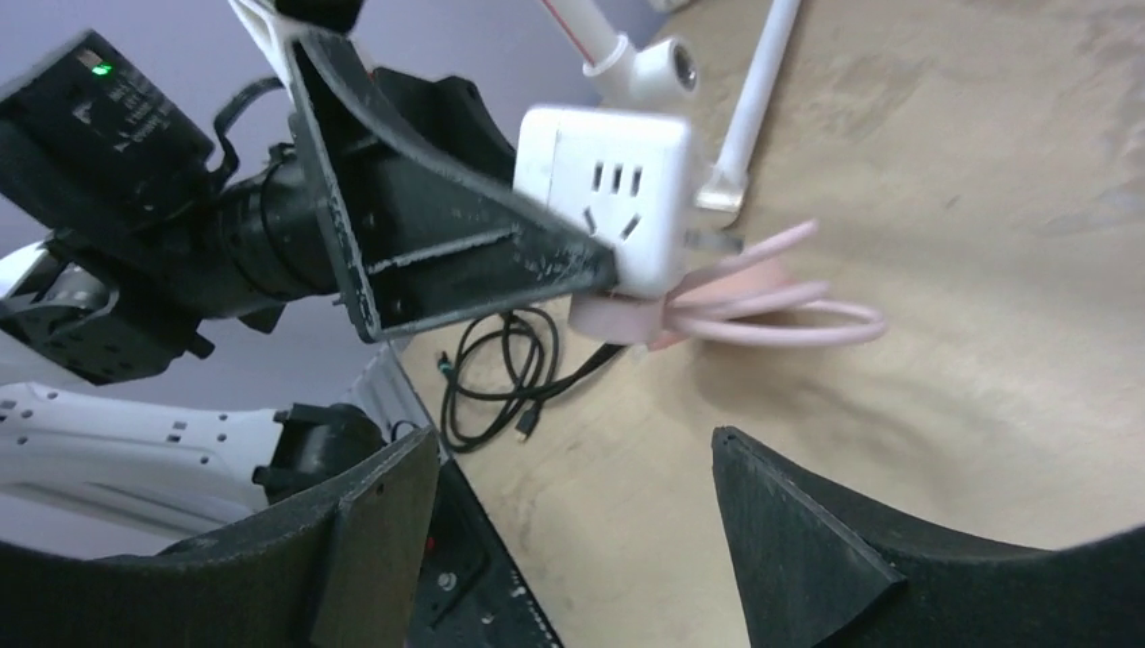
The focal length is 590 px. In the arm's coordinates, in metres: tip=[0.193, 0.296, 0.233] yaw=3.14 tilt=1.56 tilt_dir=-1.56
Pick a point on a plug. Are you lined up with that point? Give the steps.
Plug: at (602, 169)
Spot straight below the gripper: (866, 630)
Gap right in the picture ≈ 0.022 m (measured in the arm's xy plane; from this camera angle, the point appears left of the landing spot)
Gap up in the picture ≈ 0.084 m
Picture right, in the arm's axes = (cos(yaw), sin(yaw)) = (cos(3.14), sin(3.14)) = (-1.000, 0.002)
Picture up, in the arm's axes = (-sin(yaw), cos(yaw)) = (-0.002, -1.000)
Move = gap right × picture right + gap up × picture up = 0.022 × (-1.000, 0.002) + 0.084 × (-0.002, -1.000) = (-0.022, -0.084) m
New position = tip + move = (0.193, 0.296) + (-0.022, -0.084) = (0.171, 0.212) m
Length of the move = √((-0.022)² + (-0.084)²) = 0.087 m
Lined up (within 0.02 m)? 0.087 ≥ 0.02, so no
